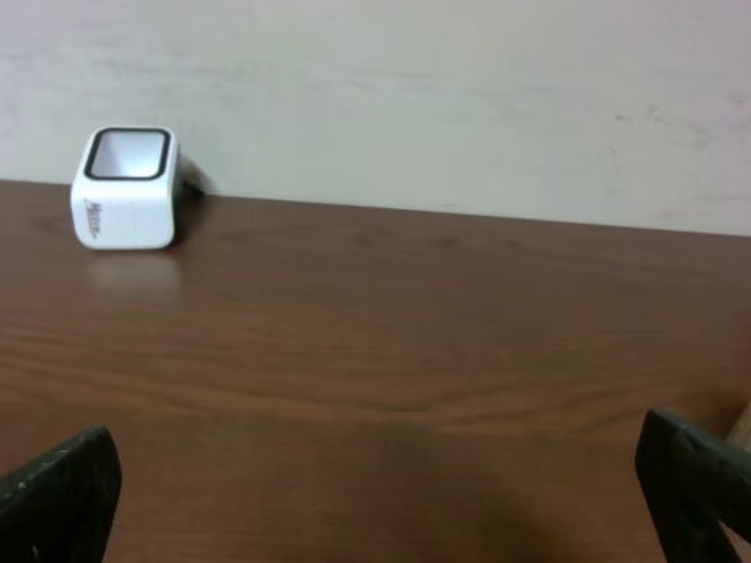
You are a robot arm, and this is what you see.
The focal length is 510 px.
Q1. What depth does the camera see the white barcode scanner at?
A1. 45.6 cm

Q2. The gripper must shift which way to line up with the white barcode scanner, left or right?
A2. Left

